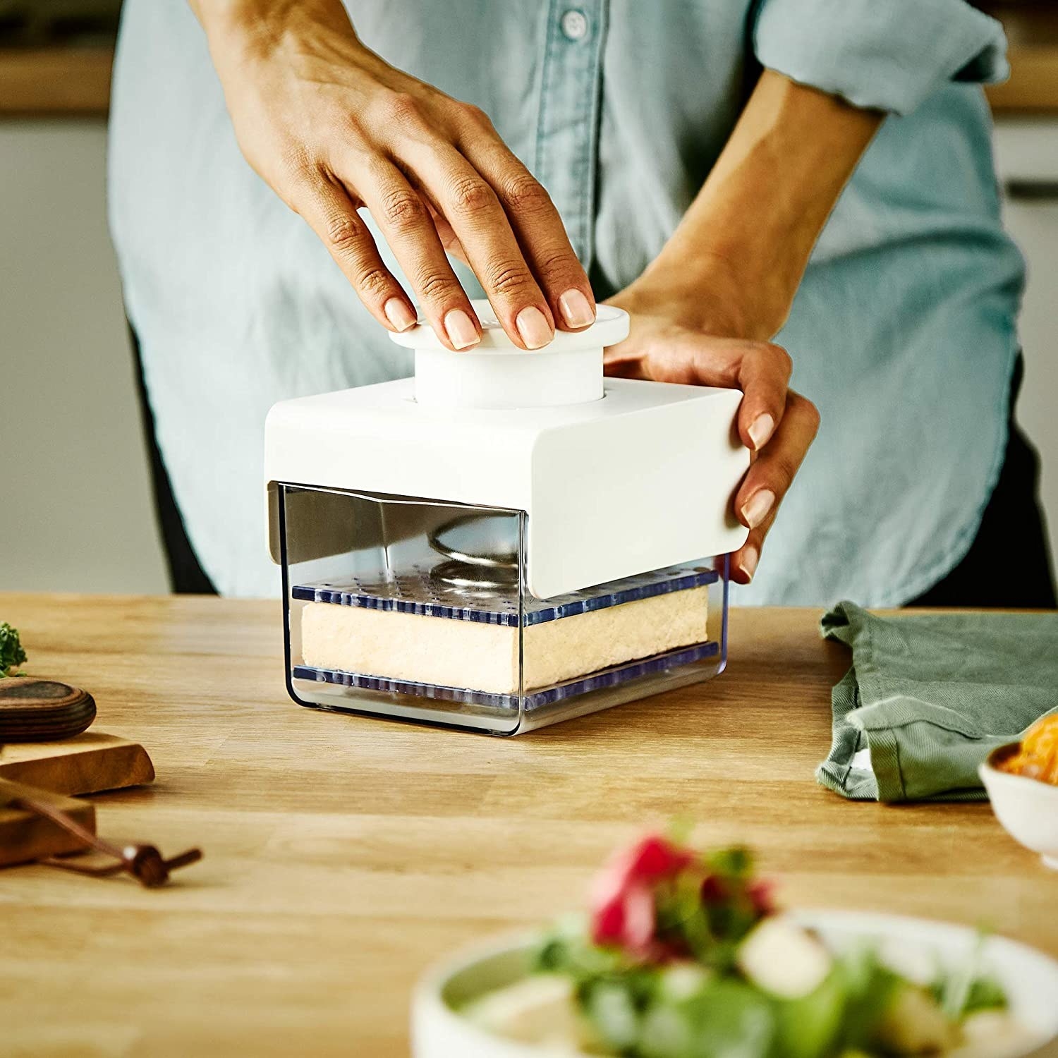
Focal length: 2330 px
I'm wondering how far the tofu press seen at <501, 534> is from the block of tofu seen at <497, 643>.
3.8 cm
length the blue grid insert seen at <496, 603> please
15.3 cm
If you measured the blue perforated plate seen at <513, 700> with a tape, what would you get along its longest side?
15.3 cm
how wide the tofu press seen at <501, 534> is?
15.4 cm
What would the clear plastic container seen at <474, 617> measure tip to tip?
16.1 cm
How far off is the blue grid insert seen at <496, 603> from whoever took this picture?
81.7 cm
